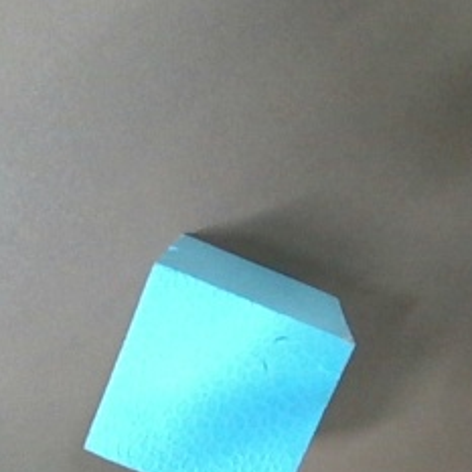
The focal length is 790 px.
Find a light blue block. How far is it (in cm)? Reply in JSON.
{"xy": [233, 355], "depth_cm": 21.4}
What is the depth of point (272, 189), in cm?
26.2
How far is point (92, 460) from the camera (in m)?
0.29
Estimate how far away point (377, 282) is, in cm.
26.6
